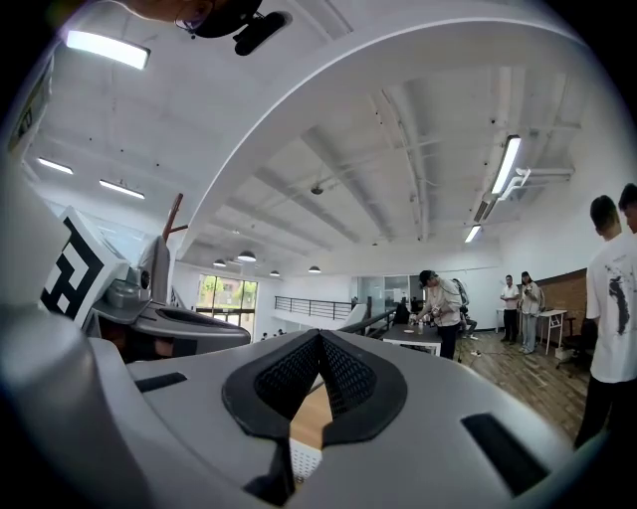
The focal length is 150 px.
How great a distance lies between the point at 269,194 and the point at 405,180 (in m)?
3.105

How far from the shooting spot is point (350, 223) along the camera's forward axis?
4.715 meters

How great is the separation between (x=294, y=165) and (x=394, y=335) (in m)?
3.365

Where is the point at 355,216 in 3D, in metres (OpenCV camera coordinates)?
(1.039, -1.179, 4.253)

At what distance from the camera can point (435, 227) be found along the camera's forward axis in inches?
163.11

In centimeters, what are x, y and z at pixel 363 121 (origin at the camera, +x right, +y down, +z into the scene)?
(60.6, -188.8, 163.2)

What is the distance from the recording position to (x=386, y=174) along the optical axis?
8.467 feet

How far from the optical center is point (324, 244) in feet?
21.829

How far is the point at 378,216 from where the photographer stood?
415.2cm

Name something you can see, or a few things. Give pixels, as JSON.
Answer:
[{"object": "basket", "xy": [302, 459]}]

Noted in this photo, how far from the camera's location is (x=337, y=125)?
1742 mm

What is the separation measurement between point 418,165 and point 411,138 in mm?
588

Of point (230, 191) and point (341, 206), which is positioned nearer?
point (230, 191)

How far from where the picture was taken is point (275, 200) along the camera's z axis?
3.635m

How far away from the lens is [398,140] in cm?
178.8

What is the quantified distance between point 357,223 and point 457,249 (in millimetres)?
3802

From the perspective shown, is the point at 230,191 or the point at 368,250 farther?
the point at 368,250

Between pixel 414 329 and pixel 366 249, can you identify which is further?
pixel 366 249
